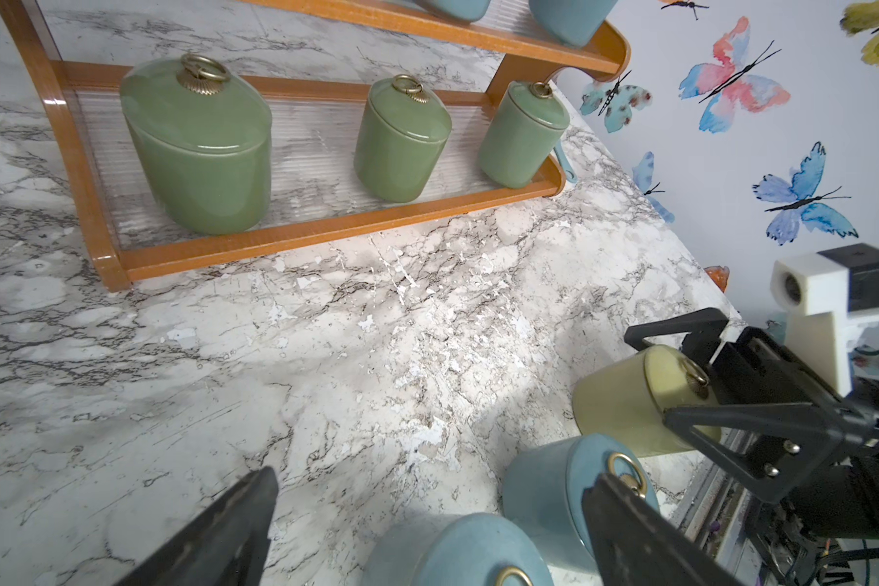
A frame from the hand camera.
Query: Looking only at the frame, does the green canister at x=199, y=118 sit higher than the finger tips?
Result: yes
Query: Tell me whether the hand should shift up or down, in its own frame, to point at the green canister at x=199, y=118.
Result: up
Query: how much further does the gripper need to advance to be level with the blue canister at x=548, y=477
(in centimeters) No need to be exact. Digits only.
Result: 8
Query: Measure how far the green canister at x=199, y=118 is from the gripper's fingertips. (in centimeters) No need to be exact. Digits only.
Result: 21
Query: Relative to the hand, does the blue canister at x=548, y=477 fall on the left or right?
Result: right
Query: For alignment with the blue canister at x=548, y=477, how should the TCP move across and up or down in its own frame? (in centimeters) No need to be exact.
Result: right 8, down 10
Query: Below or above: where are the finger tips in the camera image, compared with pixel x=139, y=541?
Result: above
